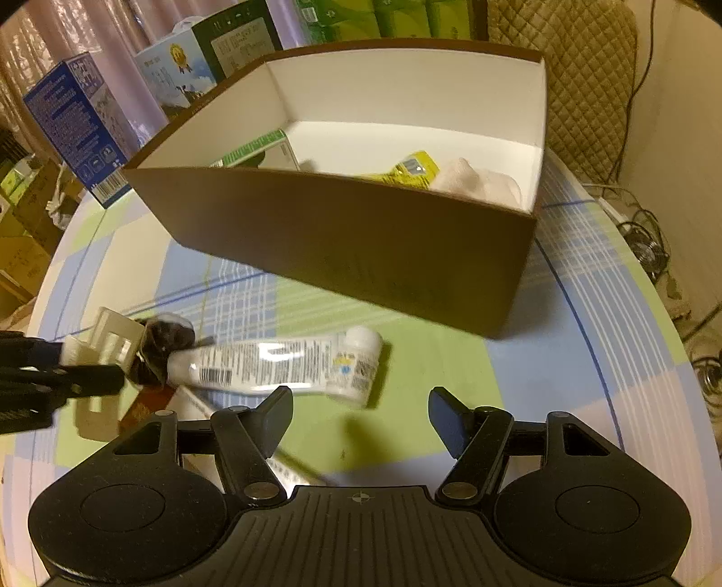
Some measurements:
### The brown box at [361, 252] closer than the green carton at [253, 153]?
Yep

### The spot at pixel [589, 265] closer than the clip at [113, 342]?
Nope

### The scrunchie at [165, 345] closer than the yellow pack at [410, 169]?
Yep

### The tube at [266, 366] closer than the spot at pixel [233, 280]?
Yep

